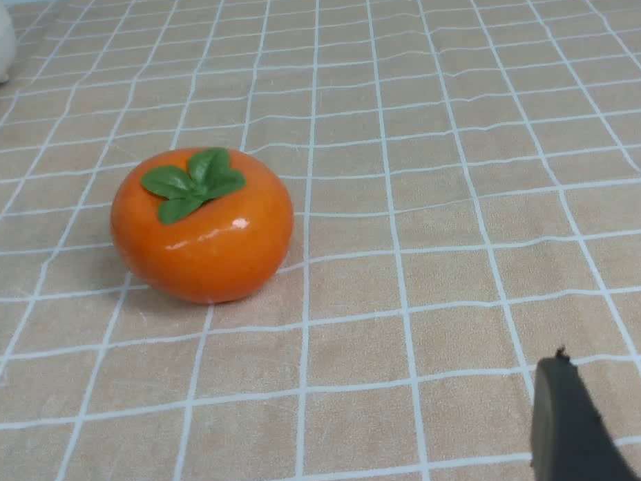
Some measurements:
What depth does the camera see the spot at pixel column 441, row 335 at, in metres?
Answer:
~0.28 m
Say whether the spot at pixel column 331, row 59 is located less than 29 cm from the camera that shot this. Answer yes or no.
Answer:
no
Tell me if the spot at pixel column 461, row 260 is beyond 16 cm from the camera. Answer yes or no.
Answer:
yes
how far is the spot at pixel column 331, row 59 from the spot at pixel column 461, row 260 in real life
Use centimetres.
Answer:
~27 cm
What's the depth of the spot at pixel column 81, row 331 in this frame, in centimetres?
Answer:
~32 cm
